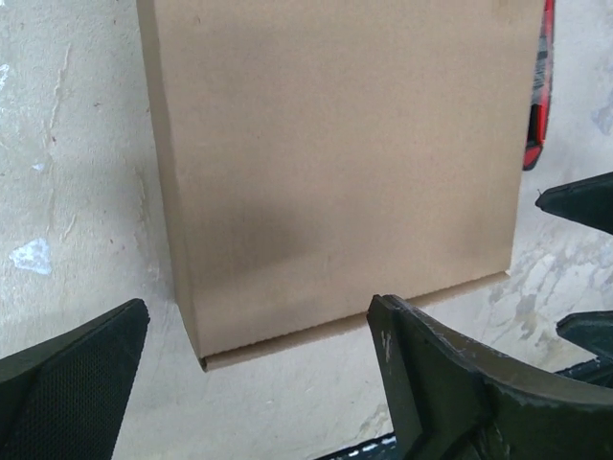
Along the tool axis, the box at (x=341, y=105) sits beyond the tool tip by 6.6 centimeters.
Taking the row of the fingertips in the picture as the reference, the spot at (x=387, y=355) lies below it.
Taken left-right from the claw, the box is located 3.0 centimeters right.
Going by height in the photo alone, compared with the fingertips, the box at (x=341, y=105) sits higher.
